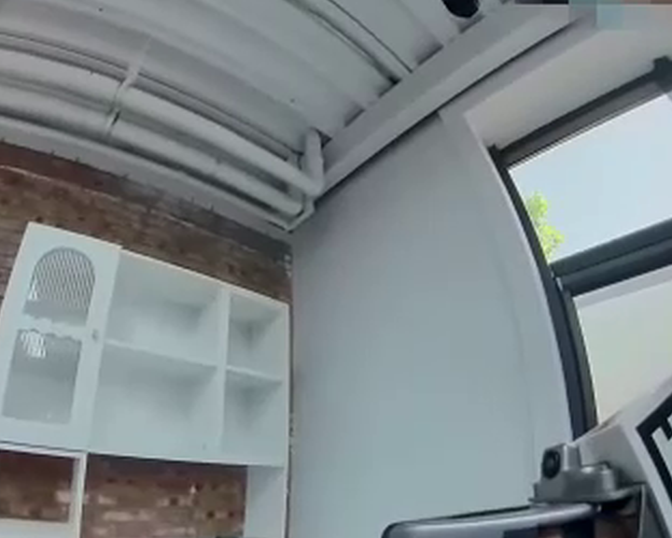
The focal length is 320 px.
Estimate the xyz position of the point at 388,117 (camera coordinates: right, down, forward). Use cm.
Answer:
(26.4, -69.2, 159.0)

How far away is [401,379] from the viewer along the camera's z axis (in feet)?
4.152

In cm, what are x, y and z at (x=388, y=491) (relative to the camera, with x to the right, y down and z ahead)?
(25.5, 79.6, 107.9)

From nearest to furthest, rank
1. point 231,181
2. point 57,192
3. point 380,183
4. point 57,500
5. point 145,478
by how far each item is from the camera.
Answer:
point 57,500
point 145,478
point 57,192
point 231,181
point 380,183

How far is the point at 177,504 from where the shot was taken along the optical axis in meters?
0.888

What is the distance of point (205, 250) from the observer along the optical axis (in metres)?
1.538

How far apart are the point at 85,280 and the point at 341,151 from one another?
1.367m

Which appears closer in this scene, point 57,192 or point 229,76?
point 57,192

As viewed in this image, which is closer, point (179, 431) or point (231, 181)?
point (179, 431)

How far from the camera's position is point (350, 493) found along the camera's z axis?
1157 millimetres

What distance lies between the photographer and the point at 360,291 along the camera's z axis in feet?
5.140

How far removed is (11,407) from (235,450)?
0.859 meters

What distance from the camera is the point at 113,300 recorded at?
991 millimetres

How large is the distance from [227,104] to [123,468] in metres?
1.748

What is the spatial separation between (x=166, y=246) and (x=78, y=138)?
620mm

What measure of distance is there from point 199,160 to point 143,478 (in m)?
1.356

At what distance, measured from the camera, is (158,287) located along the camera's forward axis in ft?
3.520

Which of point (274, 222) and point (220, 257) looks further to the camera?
point (274, 222)

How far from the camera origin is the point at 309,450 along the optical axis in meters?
1.368

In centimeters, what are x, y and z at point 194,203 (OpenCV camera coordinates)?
(-69.9, -37.3, 162.9)

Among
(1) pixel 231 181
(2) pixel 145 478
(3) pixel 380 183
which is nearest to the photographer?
(2) pixel 145 478

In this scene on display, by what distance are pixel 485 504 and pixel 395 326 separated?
0.730 meters

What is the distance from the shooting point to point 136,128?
1195 mm
